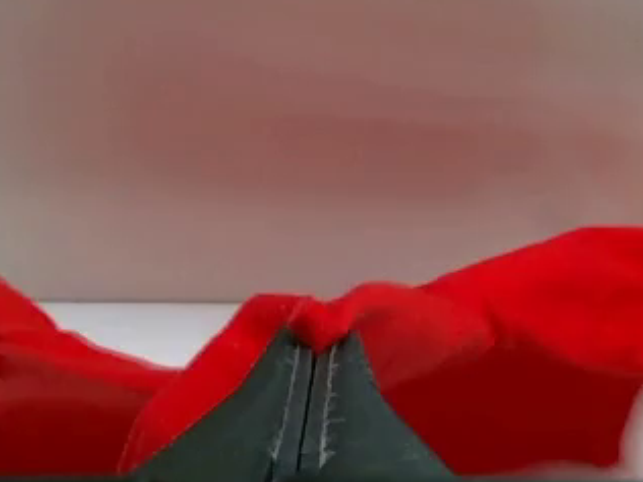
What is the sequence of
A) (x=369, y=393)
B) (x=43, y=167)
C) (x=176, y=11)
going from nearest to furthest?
(x=369, y=393), (x=176, y=11), (x=43, y=167)

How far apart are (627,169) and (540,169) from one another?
3.70 inches

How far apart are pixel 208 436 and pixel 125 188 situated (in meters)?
0.54

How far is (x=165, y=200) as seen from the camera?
634 mm

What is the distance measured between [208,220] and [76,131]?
0.461 feet

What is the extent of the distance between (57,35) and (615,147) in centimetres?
46.9

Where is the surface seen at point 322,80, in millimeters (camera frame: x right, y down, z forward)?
(1, -114, 571)

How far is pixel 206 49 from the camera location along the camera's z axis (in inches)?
20.89

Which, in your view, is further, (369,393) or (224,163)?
(224,163)

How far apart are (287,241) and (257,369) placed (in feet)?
1.93

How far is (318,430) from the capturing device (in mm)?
94

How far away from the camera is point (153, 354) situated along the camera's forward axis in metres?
0.70

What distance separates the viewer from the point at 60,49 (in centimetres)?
50.9

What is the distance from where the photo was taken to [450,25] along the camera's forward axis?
0.56 m

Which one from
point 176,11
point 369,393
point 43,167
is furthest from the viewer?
point 43,167

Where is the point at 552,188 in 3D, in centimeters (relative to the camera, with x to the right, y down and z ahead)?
(21.2, -4.8, 72.5)

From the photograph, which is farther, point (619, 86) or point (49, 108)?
point (619, 86)

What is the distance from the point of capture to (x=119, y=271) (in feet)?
2.27

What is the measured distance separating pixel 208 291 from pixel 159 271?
2.20 inches

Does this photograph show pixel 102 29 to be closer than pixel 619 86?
Yes

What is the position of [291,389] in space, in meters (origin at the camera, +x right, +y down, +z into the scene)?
(-0.004, 0.020, 0.109)

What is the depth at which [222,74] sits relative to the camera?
1.801 ft

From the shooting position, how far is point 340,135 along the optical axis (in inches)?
24.25
